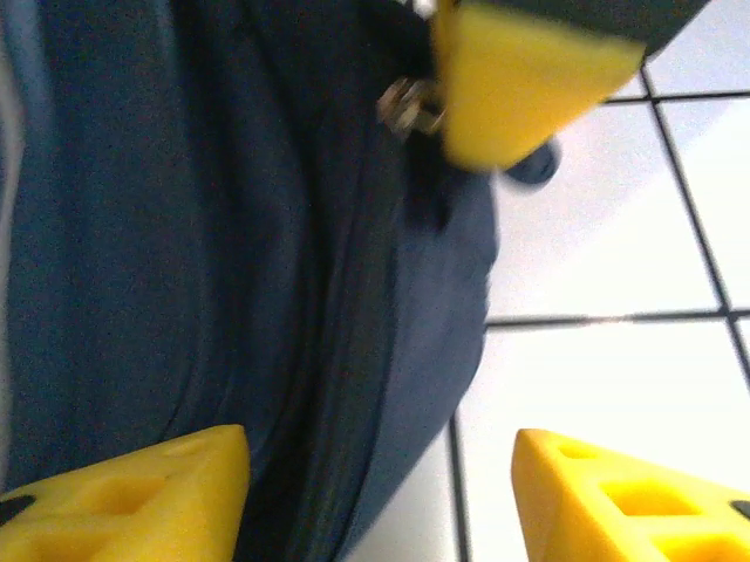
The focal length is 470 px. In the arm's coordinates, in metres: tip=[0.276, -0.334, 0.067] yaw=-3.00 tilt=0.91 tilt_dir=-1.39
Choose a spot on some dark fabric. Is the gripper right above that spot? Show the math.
Dark fabric: pixel (176, 234)
Where the gripper would land: (388, 470)
Error right in the image ≈ -0.058 m
Error up in the image ≈ 0.060 m
Image right, in the arm's axes = (cos(yaw), sin(yaw)) = (cos(-3.00), sin(-3.00)) = (-0.990, -0.141)
Image up, in the arm's axes = (-sin(yaw), cos(yaw)) = (0.141, -0.990)
Move = error right × image right + error up × image up = -0.058 × (-0.990, -0.141) + 0.060 × (0.141, -0.990) = (0.066, -0.051) m
New position = tip + move = (0.276, -0.334) + (0.066, -0.051) = (0.342, -0.385) m
Distance to move = √(0.066² + (-0.051)²) = 0.083 m
Lined up (within 0.02 m)? 0.083 ≥ 0.02, so no
